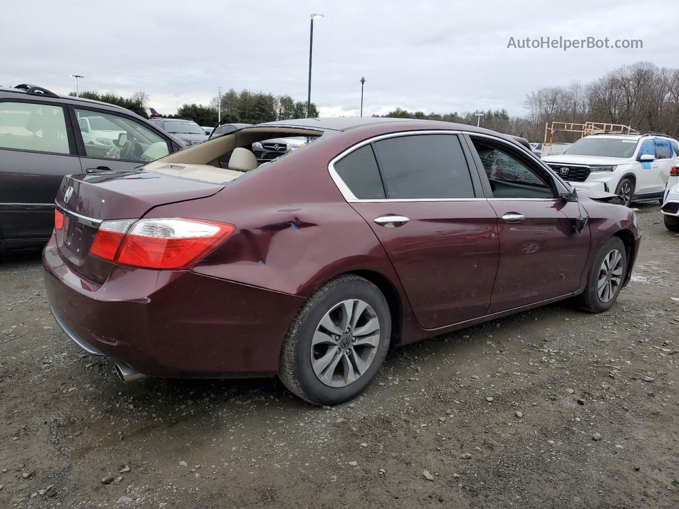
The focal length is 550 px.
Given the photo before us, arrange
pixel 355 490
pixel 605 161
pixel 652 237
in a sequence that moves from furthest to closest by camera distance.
pixel 605 161
pixel 652 237
pixel 355 490

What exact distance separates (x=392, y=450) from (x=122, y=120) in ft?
15.7

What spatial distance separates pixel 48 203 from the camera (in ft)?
17.4

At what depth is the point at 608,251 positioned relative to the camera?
15.0 feet

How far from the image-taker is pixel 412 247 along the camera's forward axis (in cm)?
306

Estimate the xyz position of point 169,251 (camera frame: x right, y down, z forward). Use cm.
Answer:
(-72, -1, 235)

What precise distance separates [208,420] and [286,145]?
293 cm

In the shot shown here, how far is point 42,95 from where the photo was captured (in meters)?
5.42

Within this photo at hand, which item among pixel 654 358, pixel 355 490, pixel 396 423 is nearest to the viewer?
pixel 355 490

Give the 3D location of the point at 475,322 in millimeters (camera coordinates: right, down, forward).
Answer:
(883, 441, 3613)

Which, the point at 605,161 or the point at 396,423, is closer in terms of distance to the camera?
the point at 396,423

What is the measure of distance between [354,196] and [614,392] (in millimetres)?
1952

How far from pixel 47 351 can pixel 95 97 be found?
2129 inches

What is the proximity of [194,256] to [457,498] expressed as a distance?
1.49 metres

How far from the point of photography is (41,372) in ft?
10.7

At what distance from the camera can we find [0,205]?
5078mm

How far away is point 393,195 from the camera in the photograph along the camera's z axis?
10.2 ft

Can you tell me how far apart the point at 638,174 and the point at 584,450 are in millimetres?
10717

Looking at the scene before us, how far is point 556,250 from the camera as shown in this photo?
13.1ft

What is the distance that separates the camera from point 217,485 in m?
2.31

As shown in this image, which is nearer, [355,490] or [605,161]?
[355,490]

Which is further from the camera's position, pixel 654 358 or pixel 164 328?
pixel 654 358

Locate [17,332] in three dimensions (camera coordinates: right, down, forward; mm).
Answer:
(-2235, 540, 3852)
